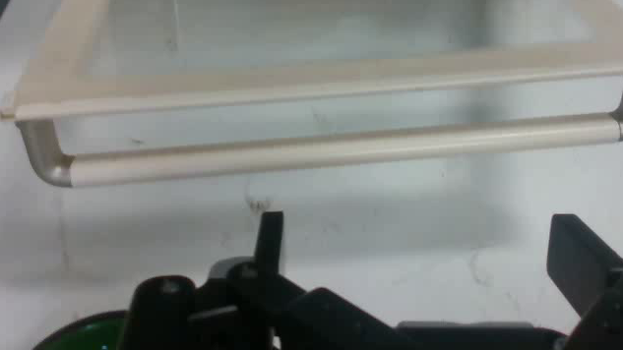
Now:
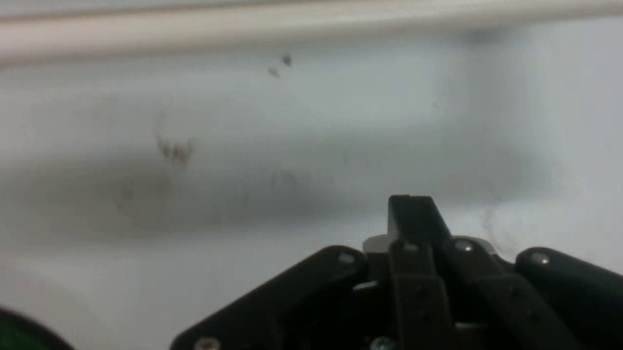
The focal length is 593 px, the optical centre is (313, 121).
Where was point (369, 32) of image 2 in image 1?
[386, 156]
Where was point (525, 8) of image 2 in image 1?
[482, 143]
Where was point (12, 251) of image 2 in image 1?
[158, 266]
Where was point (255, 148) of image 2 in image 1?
[312, 200]
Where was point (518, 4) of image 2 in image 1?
[477, 140]
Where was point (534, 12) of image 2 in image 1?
[488, 145]
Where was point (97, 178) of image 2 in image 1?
[209, 218]
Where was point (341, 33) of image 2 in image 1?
[369, 157]
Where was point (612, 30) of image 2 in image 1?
[572, 113]
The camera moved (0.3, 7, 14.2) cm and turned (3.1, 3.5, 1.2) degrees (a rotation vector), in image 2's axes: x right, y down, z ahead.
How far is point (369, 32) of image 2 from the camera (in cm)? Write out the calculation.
Match in image 1: (386, 156)
Lens distortion: small
With the camera's turn undone = (386, 156) rotated by (-3.1, -3.5, -1.2) degrees = (351, 187)
Disparity in y = 187 - 32 = 155 px
Pixels from centre = 187 - 121 = 66 px
Depth = (focal length × move down - pixels from centre × move ahead) / disparity = (593 × 7 - 66 × 14.2) / 155 = (4151 - 937.2) / 155 = 3213.8 / 155 = 20.7 cm
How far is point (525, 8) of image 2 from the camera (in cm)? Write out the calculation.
Match in image 1: (482, 143)
Lens distortion: small
With the camera's turn undone = (482, 143) rotated by (-3.1, -3.5, -1.2) degrees = (445, 172)
Disparity in y = 172 - 8 = 164 px
Pixels from centre = 172 - 121 = 51 px
Depth = (focal length × move down - pixels from centre × move ahead) / disparity = (593 × 7 - 51 × 14.2) / 164 = (4151 - 724.2) / 164 = 3426.8 / 164 = 20.9 cm
